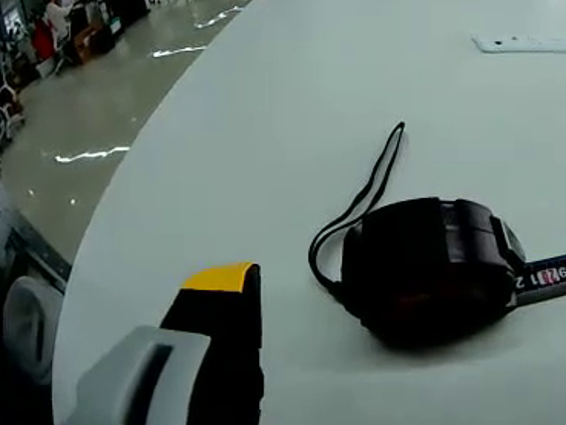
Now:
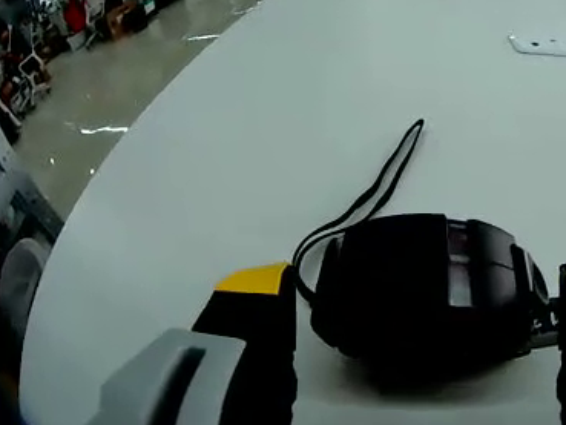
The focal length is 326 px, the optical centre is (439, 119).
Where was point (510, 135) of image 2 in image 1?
[481, 129]
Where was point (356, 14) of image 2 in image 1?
[328, 24]
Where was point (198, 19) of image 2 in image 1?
[164, 35]
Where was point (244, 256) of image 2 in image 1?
[260, 258]
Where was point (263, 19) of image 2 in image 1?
[238, 34]
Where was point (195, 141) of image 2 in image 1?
[194, 159]
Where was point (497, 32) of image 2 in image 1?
[462, 33]
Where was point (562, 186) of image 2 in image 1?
[531, 170]
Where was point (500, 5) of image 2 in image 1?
[463, 5]
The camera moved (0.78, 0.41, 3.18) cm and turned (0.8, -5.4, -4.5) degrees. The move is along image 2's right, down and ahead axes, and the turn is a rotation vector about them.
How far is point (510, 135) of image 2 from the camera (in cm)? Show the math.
In image 1: (481, 129)
Lens distortion: small
Corrected for the turn = (481, 129) rotated by (-0.8, 5.4, 4.5) degrees = (512, 138)
Disparity in y = 138 − 135 = 3 px, too small to triangulate
Estimated depth ≈ 26.5 cm
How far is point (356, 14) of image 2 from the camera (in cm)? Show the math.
In image 1: (328, 24)
Lens distortion: too large to triangulate
Estimated depth ≈ 47.8 cm
